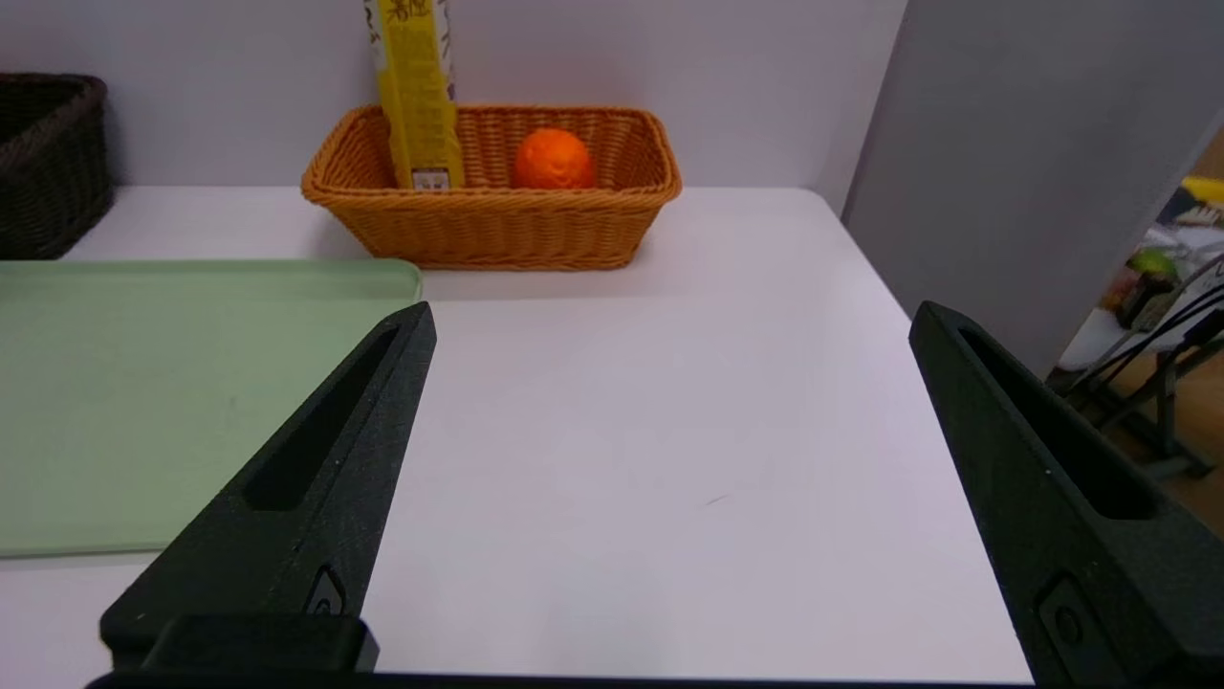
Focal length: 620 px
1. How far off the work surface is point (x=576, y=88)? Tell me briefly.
Point (x=576, y=88) is 9.3 centimetres above the work surface.
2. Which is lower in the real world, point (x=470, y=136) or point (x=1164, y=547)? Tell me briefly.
The one that's lower is point (x=470, y=136).
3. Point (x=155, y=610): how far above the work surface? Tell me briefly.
Measured up from the work surface, point (x=155, y=610) is at 24.1 centimetres.
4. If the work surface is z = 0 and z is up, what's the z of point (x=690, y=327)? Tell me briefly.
Relative to the work surface, the height of point (x=690, y=327) is 0.0 centimetres.
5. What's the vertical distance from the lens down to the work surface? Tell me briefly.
The camera is 30.3 centimetres above the work surface.
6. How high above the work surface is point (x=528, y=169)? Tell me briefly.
Measured up from the work surface, point (x=528, y=169) is at 6.2 centimetres.
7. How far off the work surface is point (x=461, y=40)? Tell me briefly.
Relative to the work surface, the height of point (x=461, y=40) is 13.4 centimetres.
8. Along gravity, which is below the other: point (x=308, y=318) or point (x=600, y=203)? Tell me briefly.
Of point (x=308, y=318) and point (x=600, y=203), point (x=308, y=318) is lower.
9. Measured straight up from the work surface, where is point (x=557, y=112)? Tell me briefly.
Point (x=557, y=112) is 7.6 centimetres above the work surface.
